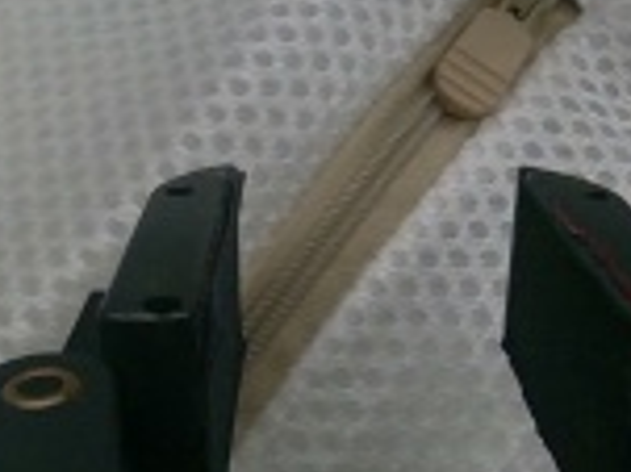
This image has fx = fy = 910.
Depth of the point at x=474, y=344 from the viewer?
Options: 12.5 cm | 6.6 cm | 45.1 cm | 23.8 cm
12.5 cm
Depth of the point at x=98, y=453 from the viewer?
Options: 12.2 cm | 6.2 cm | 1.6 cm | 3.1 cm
6.2 cm
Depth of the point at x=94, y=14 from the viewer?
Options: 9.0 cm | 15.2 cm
15.2 cm
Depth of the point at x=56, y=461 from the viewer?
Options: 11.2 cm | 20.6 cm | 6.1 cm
6.1 cm
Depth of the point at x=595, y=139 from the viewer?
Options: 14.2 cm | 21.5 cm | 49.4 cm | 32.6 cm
14.2 cm
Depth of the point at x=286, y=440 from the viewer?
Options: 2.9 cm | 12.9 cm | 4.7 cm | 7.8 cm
12.9 cm
